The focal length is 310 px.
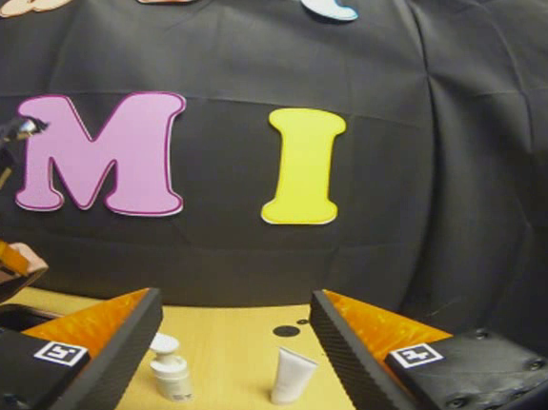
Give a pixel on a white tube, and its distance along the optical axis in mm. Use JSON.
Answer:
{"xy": [293, 375], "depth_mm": 357}

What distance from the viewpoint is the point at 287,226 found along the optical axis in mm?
671

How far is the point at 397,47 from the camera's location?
739mm

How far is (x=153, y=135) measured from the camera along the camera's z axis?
55.9cm

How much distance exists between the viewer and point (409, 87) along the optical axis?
2.405 ft

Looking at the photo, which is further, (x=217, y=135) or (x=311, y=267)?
(x=311, y=267)

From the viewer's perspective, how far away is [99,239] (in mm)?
570

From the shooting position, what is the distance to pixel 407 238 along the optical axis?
778mm

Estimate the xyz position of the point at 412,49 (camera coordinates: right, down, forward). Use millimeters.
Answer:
(450, -526, 756)

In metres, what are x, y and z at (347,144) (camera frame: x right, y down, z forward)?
(0.175, -0.158, 0.684)

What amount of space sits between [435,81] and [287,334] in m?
0.874

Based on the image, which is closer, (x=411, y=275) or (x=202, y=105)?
(x=202, y=105)

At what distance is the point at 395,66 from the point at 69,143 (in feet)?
2.838

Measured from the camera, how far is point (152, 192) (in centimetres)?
57.4

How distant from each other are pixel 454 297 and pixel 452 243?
6.82 inches

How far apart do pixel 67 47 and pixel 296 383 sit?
0.885 meters

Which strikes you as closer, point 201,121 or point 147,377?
point 147,377

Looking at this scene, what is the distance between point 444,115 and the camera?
73.6 cm
